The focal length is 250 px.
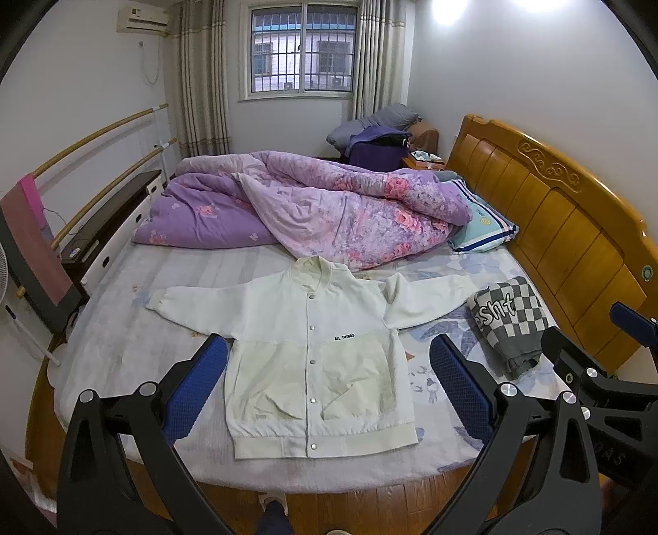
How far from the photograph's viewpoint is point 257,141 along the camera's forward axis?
290.0 cm

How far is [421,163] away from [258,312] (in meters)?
1.902

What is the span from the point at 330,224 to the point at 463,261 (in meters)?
0.621

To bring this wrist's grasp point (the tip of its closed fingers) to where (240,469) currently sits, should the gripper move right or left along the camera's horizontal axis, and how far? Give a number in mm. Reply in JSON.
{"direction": "left", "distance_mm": 210}

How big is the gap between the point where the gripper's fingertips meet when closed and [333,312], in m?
0.694

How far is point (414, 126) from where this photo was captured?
2.237m

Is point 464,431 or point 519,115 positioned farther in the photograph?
point 519,115

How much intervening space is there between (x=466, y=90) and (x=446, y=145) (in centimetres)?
59.4

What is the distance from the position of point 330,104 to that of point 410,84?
1.077 m

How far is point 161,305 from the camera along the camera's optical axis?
2.471ft

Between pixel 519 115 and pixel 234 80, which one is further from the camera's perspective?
pixel 234 80

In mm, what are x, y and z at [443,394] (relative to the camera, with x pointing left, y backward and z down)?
(-326, -594, 370)

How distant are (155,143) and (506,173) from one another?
135.59 inches

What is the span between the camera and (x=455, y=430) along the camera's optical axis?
1.665ft

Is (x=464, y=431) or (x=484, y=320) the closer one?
(x=464, y=431)

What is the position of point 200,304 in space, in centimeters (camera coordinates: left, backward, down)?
(44.5, -78.5, 13.8)

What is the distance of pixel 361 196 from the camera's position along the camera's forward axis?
3.596 ft

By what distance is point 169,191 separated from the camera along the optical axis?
47.06 inches

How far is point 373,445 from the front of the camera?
0.486 m

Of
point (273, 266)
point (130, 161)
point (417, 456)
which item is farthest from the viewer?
point (130, 161)

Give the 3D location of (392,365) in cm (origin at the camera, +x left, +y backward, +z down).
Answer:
(-17.9, -64.8, 28.1)

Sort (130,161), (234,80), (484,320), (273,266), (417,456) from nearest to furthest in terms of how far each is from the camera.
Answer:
(417,456)
(484,320)
(273,266)
(130,161)
(234,80)

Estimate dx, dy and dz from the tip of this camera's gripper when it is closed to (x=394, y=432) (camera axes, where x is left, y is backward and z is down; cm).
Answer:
(-16.2, -37.6, 38.1)

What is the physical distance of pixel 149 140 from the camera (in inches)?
83.60

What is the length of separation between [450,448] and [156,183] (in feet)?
9.360

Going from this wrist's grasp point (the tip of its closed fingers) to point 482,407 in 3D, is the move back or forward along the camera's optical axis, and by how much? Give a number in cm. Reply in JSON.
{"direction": "back", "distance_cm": 6.3}

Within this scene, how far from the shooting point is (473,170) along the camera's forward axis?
1.375 m
